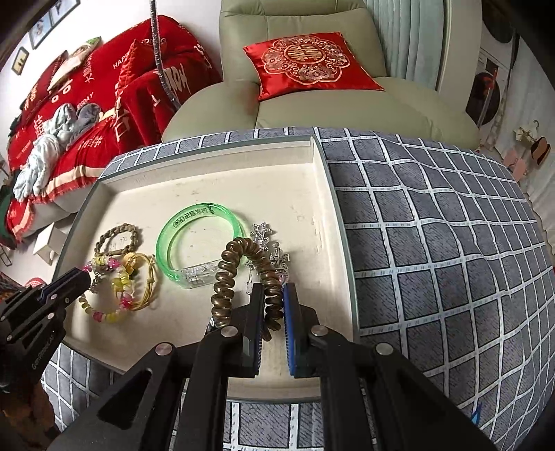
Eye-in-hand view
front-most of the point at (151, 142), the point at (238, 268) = the point at (238, 268)
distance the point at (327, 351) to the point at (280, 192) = 15.9 centimeters
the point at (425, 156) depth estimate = 21.3 centimeters
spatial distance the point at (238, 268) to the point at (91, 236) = 21.4 centimeters
